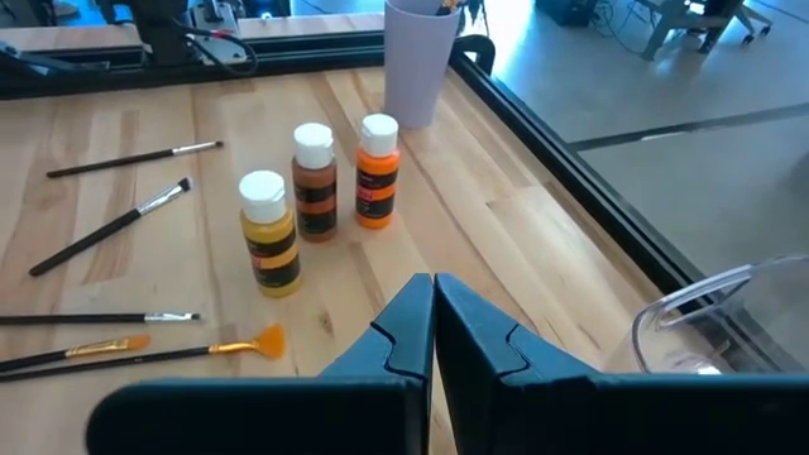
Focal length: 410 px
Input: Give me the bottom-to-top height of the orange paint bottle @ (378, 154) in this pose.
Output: 9.8 centimeters
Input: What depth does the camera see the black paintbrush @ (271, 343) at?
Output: 28.1 centimeters
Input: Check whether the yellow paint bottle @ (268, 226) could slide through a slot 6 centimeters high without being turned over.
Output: No
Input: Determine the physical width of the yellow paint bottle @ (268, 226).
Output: 3.1 centimeters
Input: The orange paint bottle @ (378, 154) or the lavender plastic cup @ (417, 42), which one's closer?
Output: The orange paint bottle
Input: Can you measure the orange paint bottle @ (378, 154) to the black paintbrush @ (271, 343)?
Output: 15.5 centimeters
